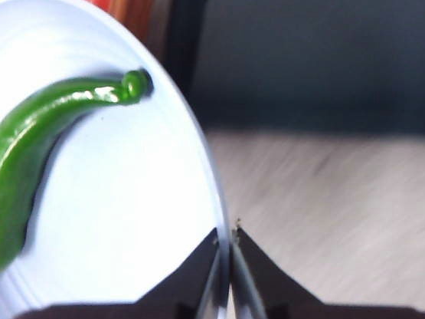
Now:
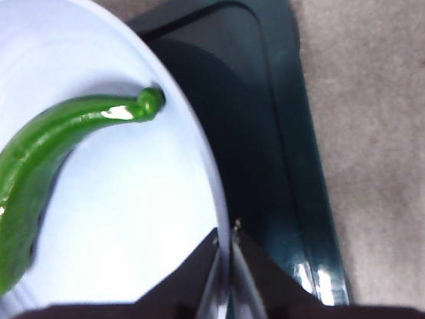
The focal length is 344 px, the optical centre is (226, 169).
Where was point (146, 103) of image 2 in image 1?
moved
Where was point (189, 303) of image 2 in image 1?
on the gripper
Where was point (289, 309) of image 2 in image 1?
on the gripper
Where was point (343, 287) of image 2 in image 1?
out of view
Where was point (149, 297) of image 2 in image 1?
on the gripper
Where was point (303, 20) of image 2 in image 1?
out of view
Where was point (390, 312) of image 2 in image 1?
on the gripper
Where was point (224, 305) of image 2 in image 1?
moved
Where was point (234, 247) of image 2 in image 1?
on the gripper
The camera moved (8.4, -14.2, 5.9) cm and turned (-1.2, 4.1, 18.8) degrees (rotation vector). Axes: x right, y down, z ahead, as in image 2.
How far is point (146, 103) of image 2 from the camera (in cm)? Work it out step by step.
Match in image 1: it moved, so can't triangulate
Depth ~ 14.2 cm
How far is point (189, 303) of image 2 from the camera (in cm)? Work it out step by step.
Match in image 1: it moves with the camera, so can't triangulate
Depth ~ 7.9 cm
